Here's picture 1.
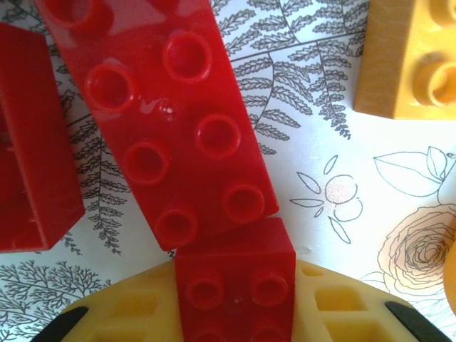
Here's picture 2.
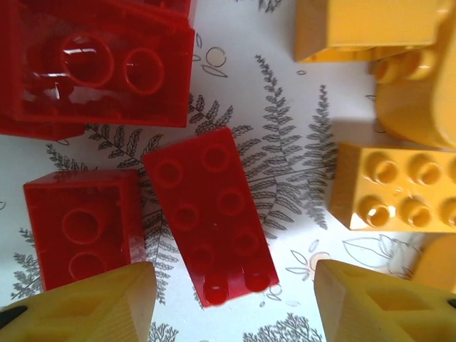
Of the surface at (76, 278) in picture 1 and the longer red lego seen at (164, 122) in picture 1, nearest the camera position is the longer red lego seen at (164, 122) in picture 1.
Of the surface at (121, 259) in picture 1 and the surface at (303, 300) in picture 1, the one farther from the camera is the surface at (121, 259) in picture 1.
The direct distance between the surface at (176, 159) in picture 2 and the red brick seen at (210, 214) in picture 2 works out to 23 mm.
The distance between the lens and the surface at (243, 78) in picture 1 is 76 mm.
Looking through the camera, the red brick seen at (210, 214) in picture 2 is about 98 mm away.
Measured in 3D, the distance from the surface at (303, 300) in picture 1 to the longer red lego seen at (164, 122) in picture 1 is 52 mm.
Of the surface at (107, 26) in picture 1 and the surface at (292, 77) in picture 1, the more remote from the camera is the surface at (292, 77) in picture 1.
